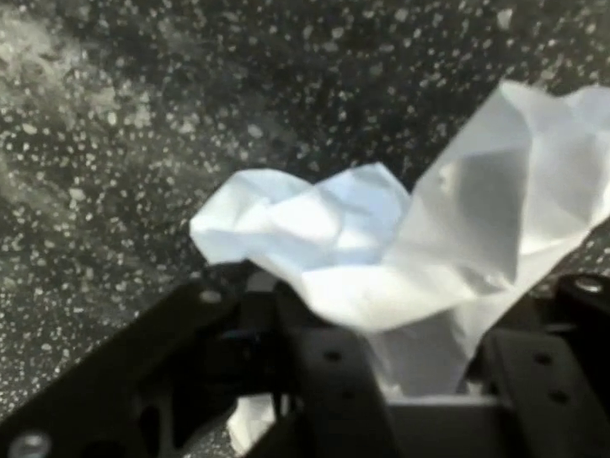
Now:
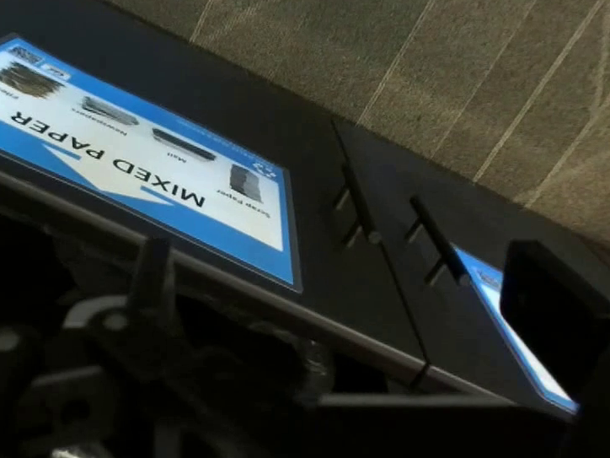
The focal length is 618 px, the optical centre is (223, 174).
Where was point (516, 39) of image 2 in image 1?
out of view
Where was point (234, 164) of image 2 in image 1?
out of view
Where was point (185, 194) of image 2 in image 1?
out of view
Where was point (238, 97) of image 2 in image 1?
out of view
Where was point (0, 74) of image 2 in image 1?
out of view
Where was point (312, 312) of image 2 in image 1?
out of view
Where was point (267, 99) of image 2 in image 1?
out of view
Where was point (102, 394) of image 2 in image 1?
on the gripper
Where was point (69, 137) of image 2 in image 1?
out of view
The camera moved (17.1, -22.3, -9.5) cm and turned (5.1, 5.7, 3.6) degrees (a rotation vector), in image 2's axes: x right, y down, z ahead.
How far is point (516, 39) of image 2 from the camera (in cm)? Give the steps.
Same point in image 1: out of view, so can't triangulate
Depth ≈ 94.7 cm
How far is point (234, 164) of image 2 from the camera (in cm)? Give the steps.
Same point in image 1: out of view, so can't triangulate
Depth ≈ 54.3 cm
